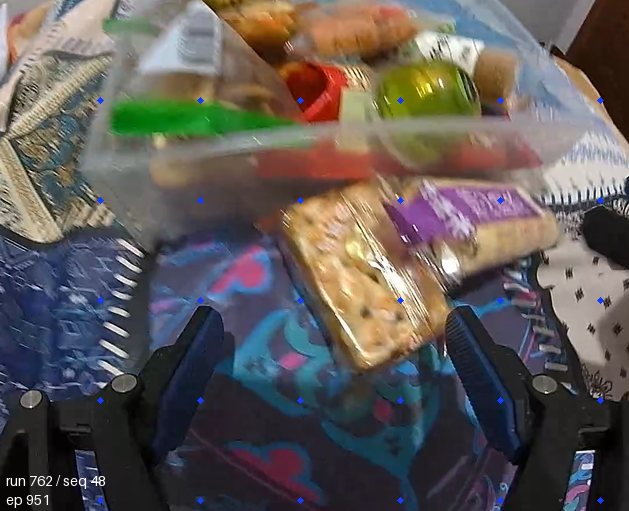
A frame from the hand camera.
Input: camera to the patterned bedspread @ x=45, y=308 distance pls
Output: 6.1 inches
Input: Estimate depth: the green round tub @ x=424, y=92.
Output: 5.5 inches
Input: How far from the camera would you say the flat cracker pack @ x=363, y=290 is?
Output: 5.1 inches
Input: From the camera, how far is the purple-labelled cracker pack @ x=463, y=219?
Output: 4.7 inches
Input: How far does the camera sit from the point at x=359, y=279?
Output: 5.2 inches
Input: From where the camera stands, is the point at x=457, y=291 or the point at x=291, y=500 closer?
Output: the point at x=291, y=500
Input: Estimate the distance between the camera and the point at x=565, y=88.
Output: 6.2 inches
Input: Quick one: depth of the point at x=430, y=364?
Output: 5.6 inches
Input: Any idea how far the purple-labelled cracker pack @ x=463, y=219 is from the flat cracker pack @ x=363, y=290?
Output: 1.7 inches
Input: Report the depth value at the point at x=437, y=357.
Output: 5.7 inches
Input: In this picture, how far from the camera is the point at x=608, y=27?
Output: 43.2 inches
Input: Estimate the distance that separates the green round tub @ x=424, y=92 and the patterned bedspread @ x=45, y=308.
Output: 8.8 inches
